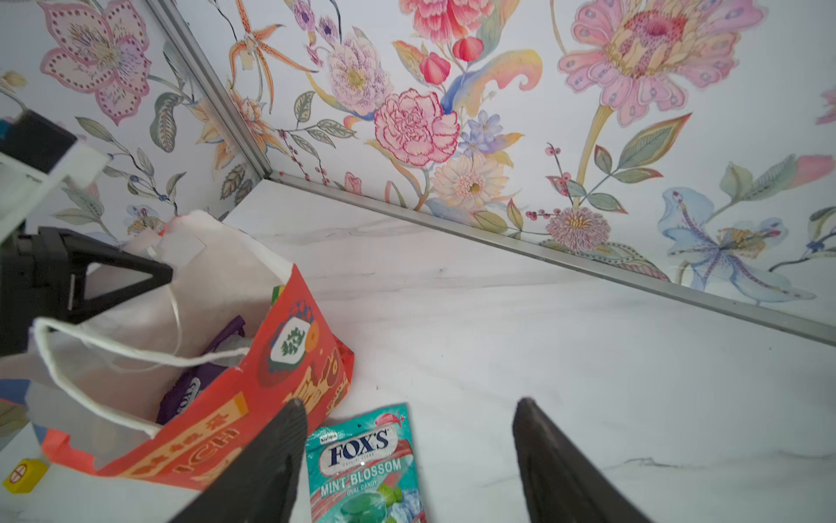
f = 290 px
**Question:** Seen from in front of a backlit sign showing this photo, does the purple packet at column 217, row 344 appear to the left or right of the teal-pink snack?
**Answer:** Left

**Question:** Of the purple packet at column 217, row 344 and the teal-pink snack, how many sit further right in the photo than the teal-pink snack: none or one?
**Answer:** None

